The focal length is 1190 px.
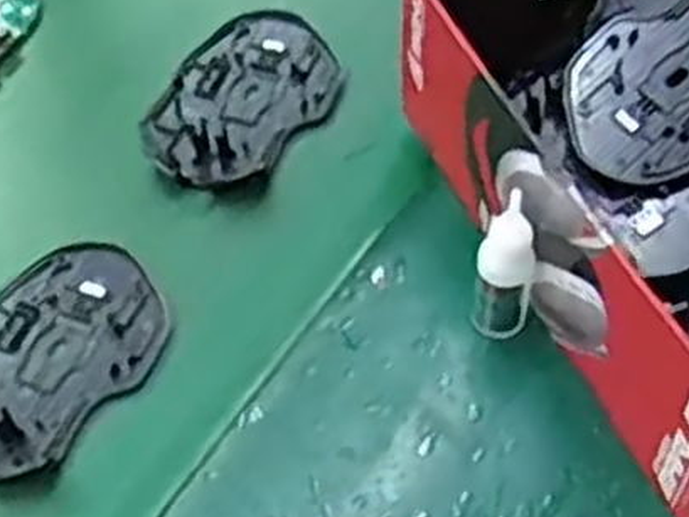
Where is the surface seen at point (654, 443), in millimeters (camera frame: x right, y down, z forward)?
(113, 67, 424)

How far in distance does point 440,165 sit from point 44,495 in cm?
21.6

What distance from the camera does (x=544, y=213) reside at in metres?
0.441

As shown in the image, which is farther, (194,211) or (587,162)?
(194,211)

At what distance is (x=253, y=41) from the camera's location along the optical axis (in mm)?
597

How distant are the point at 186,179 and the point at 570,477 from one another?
0.726 feet

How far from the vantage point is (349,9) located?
2.090 feet

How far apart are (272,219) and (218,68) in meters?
0.094

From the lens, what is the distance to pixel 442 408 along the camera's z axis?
0.463m

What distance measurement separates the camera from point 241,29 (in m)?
0.603

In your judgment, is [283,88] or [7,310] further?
[283,88]

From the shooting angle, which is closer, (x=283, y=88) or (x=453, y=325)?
(x=453, y=325)

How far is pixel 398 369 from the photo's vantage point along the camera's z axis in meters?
0.474

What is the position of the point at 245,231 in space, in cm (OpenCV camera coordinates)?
(-4.3, -1.1, 53.3)

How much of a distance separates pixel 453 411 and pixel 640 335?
0.298 ft

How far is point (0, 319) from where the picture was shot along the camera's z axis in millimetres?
505

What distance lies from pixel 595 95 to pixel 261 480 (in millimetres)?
210

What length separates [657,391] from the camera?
0.404 m

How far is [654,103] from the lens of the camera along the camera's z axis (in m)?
0.490

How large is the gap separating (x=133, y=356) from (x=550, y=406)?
0.554 feet

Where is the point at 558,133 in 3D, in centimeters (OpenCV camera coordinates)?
(9.0, -5.2, 50.2)
